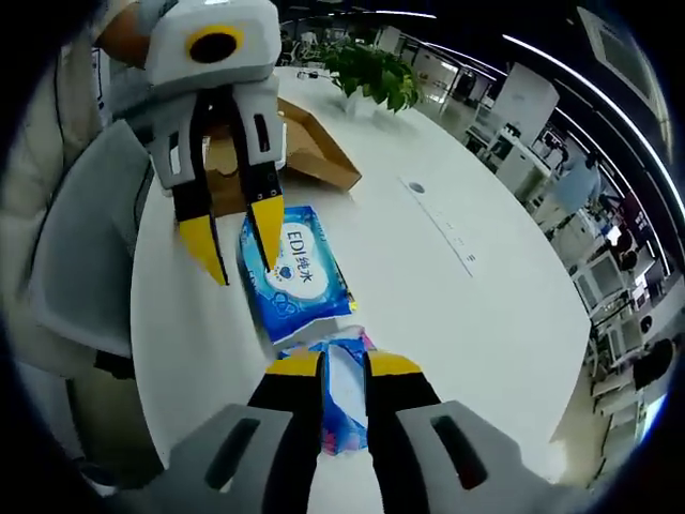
Relative to the camera, the blue wet-wipe pack located at (295,268) sits at a depth of 10.5 inches.
The camera sees the potted plant located at (368,70) at a depth of 21.6 inches.
Between the spot at (317,81) and the white table located at (460,301), the one more in the foreground is the white table located at (460,301).
